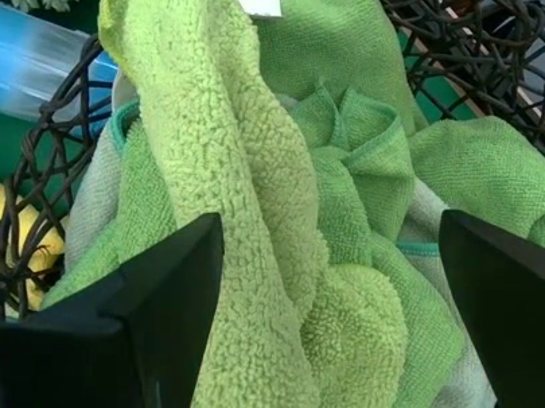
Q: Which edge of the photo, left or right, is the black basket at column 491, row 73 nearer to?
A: right
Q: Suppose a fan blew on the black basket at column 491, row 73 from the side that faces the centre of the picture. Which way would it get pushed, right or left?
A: right
